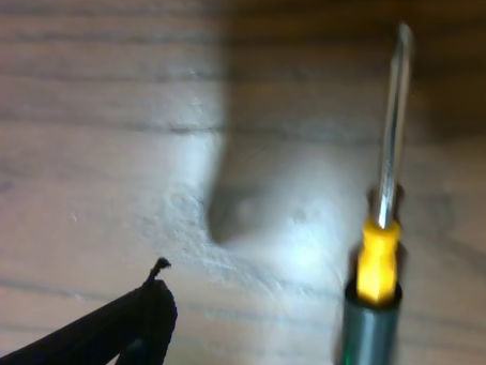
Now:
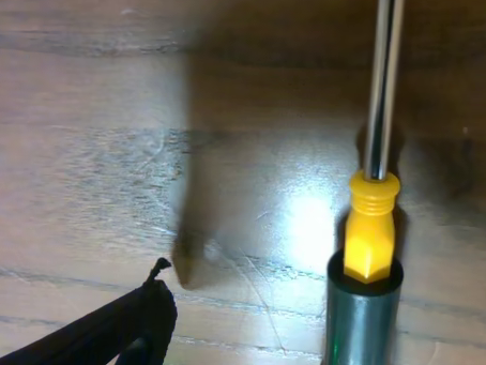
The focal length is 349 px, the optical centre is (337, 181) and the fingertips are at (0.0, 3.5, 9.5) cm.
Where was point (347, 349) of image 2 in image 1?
[359, 353]
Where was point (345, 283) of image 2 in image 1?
[358, 302]
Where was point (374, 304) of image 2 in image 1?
[381, 319]
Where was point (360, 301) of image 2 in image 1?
[369, 316]
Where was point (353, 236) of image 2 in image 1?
[364, 266]
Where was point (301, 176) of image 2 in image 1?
[321, 220]
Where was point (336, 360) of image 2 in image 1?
[350, 362]
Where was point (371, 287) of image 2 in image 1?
[380, 306]
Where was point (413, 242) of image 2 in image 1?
[410, 270]
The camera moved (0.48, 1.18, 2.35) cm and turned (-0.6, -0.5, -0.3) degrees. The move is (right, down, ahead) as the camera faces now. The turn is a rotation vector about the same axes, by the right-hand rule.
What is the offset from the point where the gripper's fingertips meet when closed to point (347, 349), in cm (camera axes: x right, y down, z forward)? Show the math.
Same point in image 1: (359, 353)
Lens distortion: small
Corrected for the turn = (359, 353) rotated by (0.6, 0.5, 0.3) degrees = (361, 349)
Shift in x = 361 - 347 = 14 px
Pixels from centre = 361 - 337 = 24 px
Depth = (focal length · move right - pixels from centre · move ahead) / shift = (349 · 0.48 - 24 · 2.35) / 14 = (167.52 - 56.4) / 14 = 111.12 / 14 = 7.9 cm
Right of the camera = (x - centre x) · depth / focal length = (347 - 337) · 7.9 / 349 = 0.2 cm
Down from the camera = (y - centre y) · depth / focal length = (349 - 181) · 7.9 / 349 = 3.8 cm
Offset = (right, down, depth) - fingertips = (0.2, 3.8, 7.9) - (0.0, 3.5, 9.5) = (0.2, 0.3, -1.6) cm
Would the fingertips close on that exact spot? yes
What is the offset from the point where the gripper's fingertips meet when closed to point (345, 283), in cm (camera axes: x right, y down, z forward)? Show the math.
Same point in image 1: (358, 302)
Lens distortion: small
Corrected for the turn = (358, 302) rotated by (0.6, 0.5, 0.3) degrees = (360, 298)
Shift in x = 360 - 345 = 15 px
Pixels from centre = 360 - 337 = 23 px
Depth = (focal length · move right - pixels from centre · move ahead) / shift = (349 · 0.48 - 23 · 2.35) / 15 = (167.52 - 54.05) / 15 = 113.47 / 15 = 7.6 cm
Right of the camera = (x - centre x) · depth / focal length = (345 - 337) · 7.6 / 349 = 0.2 cm
Down from the camera = (y - centre y) · depth / focal length = (283 - 181) · 7.6 / 349 = 2.2 cm
Offset = (right, down, depth) - fingertips = (0.2, 2.2, 7.6) - (0.0, 3.5, 9.5) = (0.2, -1.3, -1.9) cm
Would the fingertips close on that exact spot? no
